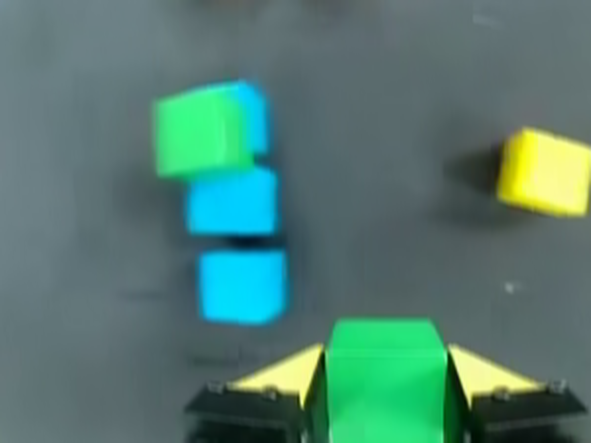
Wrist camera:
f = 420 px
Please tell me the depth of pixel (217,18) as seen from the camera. around 21.5 cm
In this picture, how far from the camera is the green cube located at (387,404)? around 9.7 cm
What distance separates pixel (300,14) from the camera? around 20.2 cm
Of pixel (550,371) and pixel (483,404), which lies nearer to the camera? pixel (483,404)
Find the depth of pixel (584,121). around 16.6 cm
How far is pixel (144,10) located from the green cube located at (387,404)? around 25.3 cm
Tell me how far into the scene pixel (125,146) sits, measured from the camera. around 23.0 cm
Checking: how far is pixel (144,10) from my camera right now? around 22.9 cm
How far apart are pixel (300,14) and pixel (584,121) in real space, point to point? around 16.0 cm
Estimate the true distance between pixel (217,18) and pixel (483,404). around 22.5 cm
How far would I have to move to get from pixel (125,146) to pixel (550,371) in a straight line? around 26.5 cm
